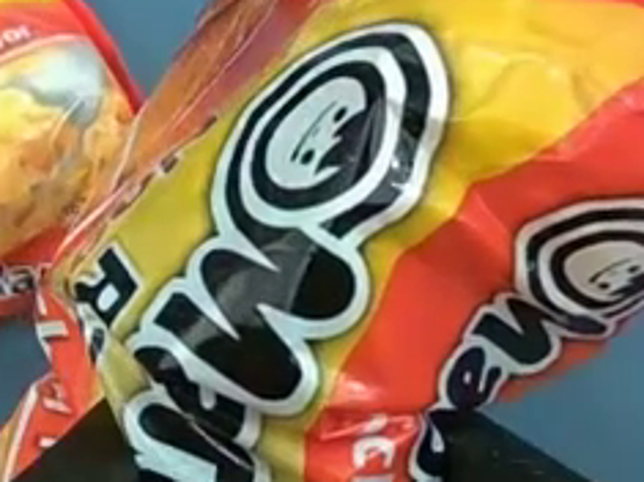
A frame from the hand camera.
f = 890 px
range to the orange packet at (439, 201) (centimetres)	7
the surface at (500, 231) depth (from camera) (centimetres)	8
nearest to cam (the surface at (28, 97)|the surface at (456, 258))	surface at (456, 258)
the surface at (94, 458) depth (from camera) (centimetres)	8
